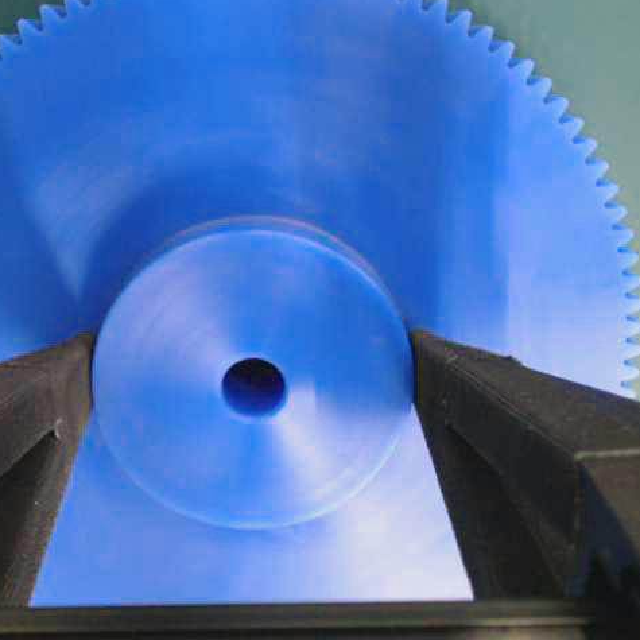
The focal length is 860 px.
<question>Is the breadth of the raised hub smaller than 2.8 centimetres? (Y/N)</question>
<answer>N</answer>
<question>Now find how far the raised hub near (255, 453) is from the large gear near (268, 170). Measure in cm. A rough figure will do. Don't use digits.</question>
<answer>Five centimetres</answer>
